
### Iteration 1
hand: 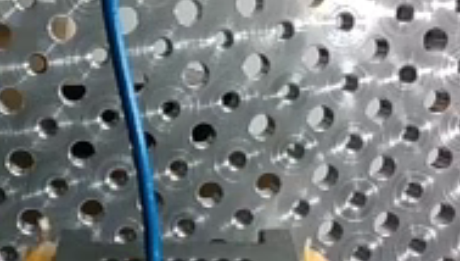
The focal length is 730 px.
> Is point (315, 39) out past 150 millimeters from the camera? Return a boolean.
True
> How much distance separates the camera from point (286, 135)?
Around 246 millimeters

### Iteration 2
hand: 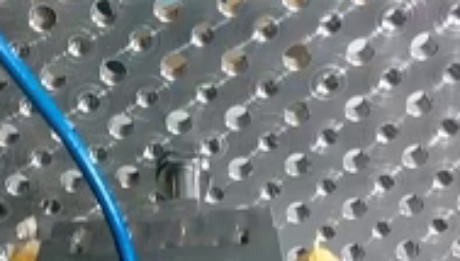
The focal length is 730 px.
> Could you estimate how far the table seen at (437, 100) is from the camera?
Around 253 millimeters
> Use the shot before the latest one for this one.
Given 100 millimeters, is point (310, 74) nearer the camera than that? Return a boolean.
False
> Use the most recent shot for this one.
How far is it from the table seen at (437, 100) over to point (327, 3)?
Around 52 millimeters
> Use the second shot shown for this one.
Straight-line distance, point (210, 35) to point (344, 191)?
Around 76 millimeters
